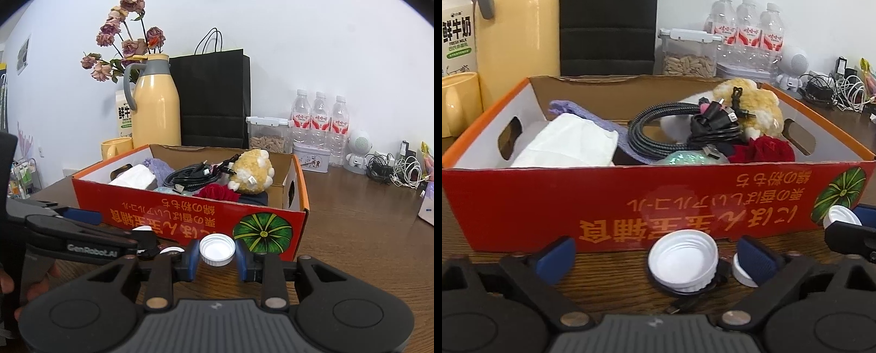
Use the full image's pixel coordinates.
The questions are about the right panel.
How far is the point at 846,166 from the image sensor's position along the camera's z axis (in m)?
0.17

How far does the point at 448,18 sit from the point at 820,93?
0.84 metres

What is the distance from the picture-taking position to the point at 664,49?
47.6 centimetres

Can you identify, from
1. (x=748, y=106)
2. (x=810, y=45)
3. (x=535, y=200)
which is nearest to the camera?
(x=535, y=200)

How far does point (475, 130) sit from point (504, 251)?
0.303 ft

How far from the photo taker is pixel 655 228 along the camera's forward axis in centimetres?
17.0

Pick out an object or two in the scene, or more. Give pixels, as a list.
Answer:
- smaller white cap [743,273]
- coiled black cable [670,130]

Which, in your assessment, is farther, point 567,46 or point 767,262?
point 567,46

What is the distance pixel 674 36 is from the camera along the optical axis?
0.45 m

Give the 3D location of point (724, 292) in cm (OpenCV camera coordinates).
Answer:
(4.1, 7.3, 15.9)

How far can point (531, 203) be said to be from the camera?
144 millimetres

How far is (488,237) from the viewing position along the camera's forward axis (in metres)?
0.16

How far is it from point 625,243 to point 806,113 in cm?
24.4

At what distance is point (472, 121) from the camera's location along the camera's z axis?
33.4cm

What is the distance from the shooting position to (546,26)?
33.8 centimetres

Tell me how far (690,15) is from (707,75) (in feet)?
0.61

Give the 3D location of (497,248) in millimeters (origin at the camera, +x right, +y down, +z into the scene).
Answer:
(-111, 50, 163)

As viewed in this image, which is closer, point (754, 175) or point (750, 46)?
point (754, 175)
